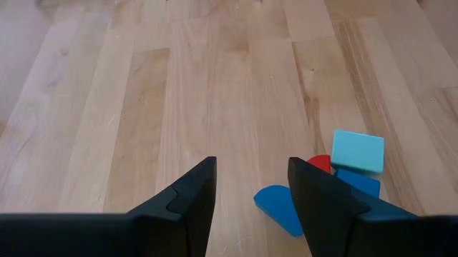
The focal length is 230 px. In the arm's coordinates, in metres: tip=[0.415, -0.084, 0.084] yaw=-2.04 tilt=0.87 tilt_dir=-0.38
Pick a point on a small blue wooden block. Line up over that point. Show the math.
Small blue wooden block: pixel (365, 183)
Going straight down, the gripper lands at: (255, 201)
Gap right in the picture ≈ 0.076 m
Gap up in the picture ≈ 0.009 m
Picture right, in the arm's axes = (cos(yaw), sin(yaw)) = (cos(-2.04), sin(-2.04)) = (-0.452, -0.892)
Picture up, in the arm's axes = (-sin(yaw), cos(yaw)) = (0.892, -0.452)
Move = gap right × picture right + gap up × picture up = 0.076 × (-0.452, -0.892) + 0.009 × (0.892, -0.452) = (-0.026, -0.072) m
New position = tip + move = (0.415, -0.084) + (-0.026, -0.072) = (0.389, -0.156) m
Length of the move = √((-0.026)² + (-0.072)²) = 0.077 m
Lined up to begin with (within 0.02 m)? 0.077 ≥ 0.02, so no
